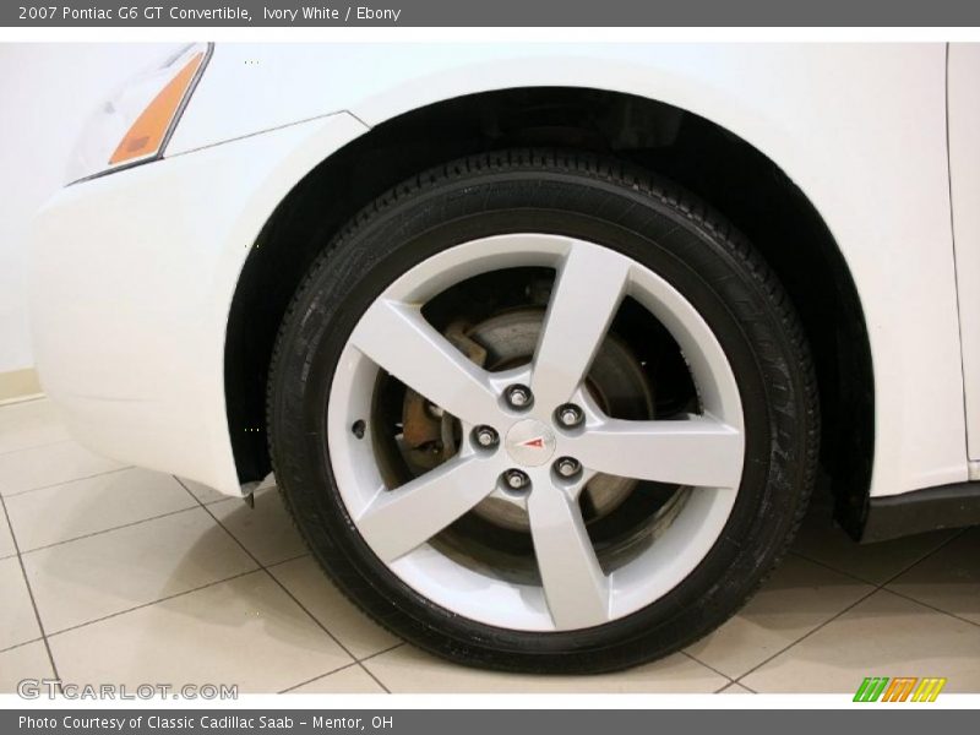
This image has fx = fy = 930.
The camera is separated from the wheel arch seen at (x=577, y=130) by 110.8 cm.
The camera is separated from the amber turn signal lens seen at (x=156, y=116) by 108.4 cm.
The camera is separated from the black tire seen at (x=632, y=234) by 102.2 cm.
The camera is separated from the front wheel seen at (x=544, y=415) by 106.7 cm.
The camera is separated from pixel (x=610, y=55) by 96.6 cm.
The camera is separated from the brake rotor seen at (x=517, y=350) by 120.6 cm.
